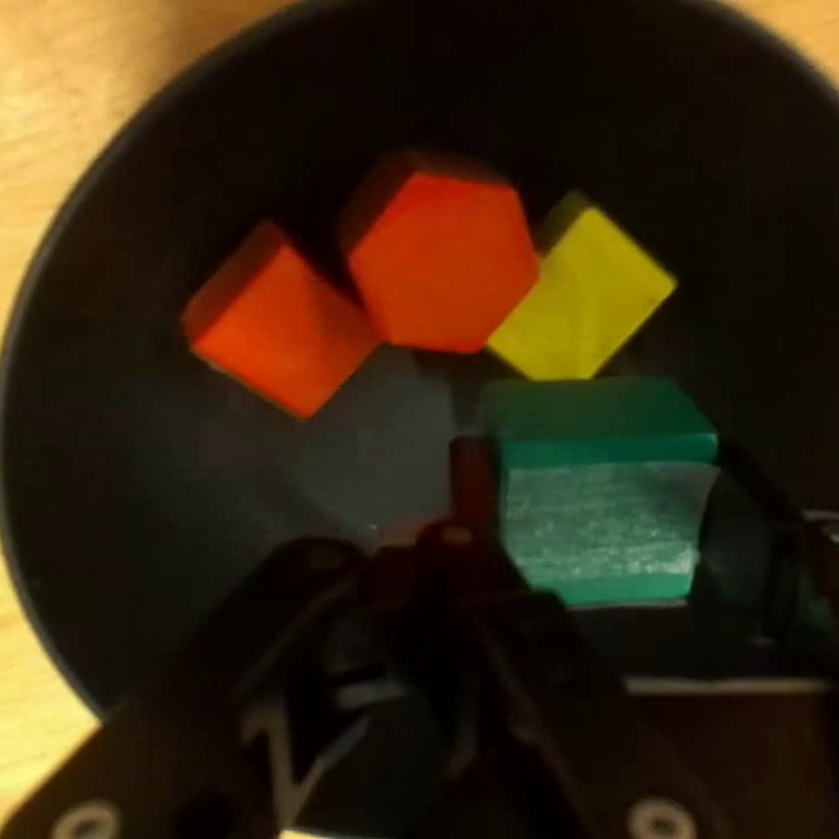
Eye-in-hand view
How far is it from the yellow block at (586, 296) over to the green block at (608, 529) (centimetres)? The direct distance between the yellow block at (586, 296) and the green block at (608, 529) works out to 5.2 cm.
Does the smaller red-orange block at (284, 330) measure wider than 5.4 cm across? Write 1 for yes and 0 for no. 0
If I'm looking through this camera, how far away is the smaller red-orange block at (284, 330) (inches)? Seen from the camera, the smaller red-orange block at (284, 330) lies at a depth of 6.7 in.
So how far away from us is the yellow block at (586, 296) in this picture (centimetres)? The yellow block at (586, 296) appears at a camera distance of 18.3 cm.
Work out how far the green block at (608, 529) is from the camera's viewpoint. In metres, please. The green block at (608, 529) sits 0.159 m from the camera.
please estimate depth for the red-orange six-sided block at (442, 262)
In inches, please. The camera is separated from the red-orange six-sided block at (442, 262) by 6.5 in.
